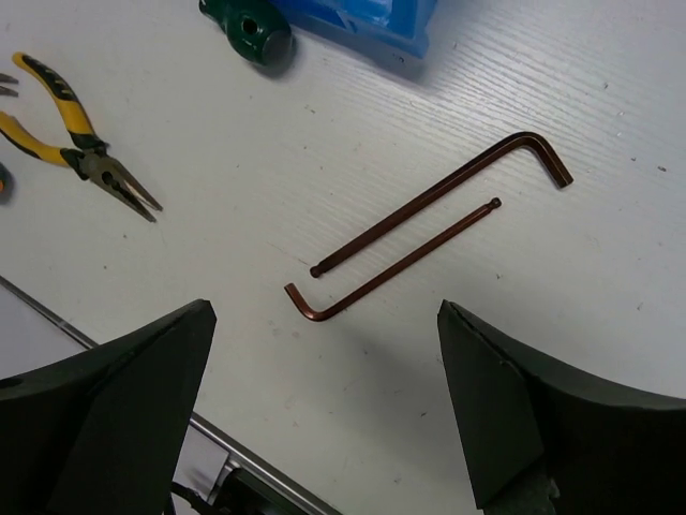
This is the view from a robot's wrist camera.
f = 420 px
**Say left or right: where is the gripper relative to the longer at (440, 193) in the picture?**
left

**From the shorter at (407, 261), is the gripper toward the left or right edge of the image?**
left

